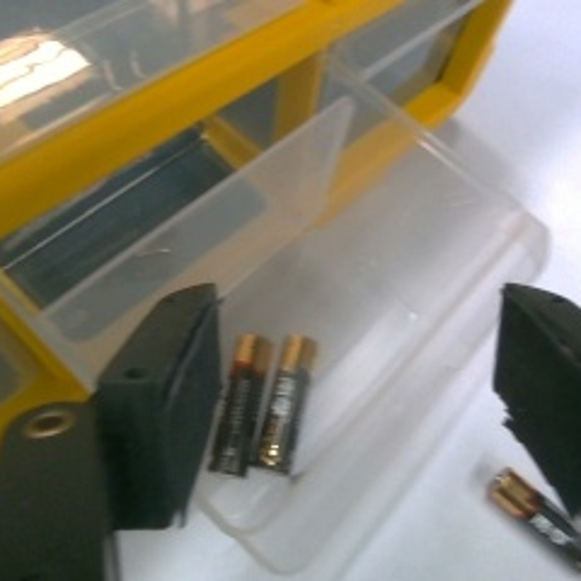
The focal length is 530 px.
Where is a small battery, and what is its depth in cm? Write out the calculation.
Pixel: (286, 400)
Opposite edges: (273, 468), (300, 338)
Span in the image = √((300 − 273)² + (468 − 338)²) = 133 px
True span ≈ 4.6 cm
Depth = focal length × true span / span in the image = 530 × 4.6 / 133 = 18.3 cm
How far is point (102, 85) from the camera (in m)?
0.12
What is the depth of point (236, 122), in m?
0.23
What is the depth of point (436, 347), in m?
0.13
